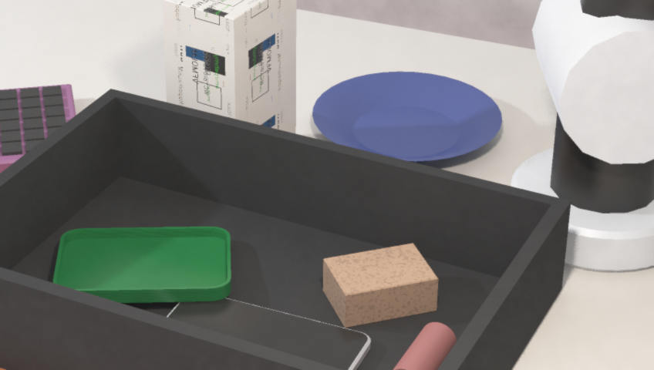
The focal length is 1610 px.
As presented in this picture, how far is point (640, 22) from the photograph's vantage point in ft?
3.677

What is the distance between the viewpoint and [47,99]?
4.536 feet

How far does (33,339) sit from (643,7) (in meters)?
0.474

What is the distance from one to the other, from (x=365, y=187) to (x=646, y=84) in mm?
218

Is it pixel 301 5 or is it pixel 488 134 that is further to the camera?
pixel 301 5

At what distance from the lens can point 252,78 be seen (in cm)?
124.2

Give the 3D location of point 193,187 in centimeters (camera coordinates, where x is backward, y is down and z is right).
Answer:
(-127.1, 0.2, -10.5)

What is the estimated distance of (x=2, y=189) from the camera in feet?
3.764

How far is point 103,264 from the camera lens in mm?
1173

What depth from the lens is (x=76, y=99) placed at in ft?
4.675

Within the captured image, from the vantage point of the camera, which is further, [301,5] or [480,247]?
[301,5]

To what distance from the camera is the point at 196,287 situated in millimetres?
1131

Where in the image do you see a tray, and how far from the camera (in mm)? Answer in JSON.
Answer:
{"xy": [146, 264], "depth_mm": 1175}

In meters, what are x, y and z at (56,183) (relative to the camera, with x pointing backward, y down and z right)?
(-1.212, -0.001, -0.203)

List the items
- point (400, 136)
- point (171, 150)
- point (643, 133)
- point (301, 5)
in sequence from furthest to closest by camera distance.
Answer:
point (301, 5)
point (400, 136)
point (171, 150)
point (643, 133)

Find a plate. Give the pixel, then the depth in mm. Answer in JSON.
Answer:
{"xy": [407, 116], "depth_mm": 1398}

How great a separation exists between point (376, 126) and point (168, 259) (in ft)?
0.904

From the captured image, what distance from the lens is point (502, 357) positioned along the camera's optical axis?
1061mm

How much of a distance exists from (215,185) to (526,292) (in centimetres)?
29.4
